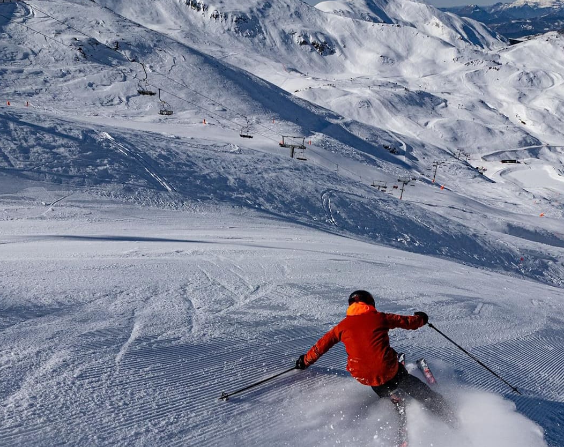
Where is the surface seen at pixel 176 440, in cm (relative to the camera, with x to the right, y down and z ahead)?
(-80, 163, 306)

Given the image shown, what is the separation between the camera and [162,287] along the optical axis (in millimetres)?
5720

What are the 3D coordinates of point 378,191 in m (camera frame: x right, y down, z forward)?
(5.85, -1.94, 25.50)

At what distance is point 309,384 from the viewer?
4.09 m

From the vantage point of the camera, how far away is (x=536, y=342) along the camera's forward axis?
609cm

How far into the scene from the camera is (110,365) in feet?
12.1

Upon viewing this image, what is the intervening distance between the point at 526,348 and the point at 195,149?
18.6 meters

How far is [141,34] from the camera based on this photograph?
193ft

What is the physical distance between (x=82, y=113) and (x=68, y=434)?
122ft

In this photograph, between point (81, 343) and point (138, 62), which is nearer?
point (81, 343)

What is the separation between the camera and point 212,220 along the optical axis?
1389 cm

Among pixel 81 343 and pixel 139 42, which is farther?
pixel 139 42

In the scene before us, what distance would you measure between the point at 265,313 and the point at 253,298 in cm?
52

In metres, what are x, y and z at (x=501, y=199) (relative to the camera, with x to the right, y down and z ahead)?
(24.20, -2.63, 46.56)

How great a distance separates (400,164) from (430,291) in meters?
46.3

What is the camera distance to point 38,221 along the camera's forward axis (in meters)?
11.2

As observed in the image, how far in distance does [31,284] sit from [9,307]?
0.77m

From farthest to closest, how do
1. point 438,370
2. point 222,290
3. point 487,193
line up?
point 487,193
point 222,290
point 438,370

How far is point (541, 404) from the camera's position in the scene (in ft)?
14.2

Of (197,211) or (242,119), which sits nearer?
(197,211)

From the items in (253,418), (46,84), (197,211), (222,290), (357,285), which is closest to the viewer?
(253,418)

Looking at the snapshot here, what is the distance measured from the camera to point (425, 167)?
56344 mm

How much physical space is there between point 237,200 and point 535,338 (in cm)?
1237
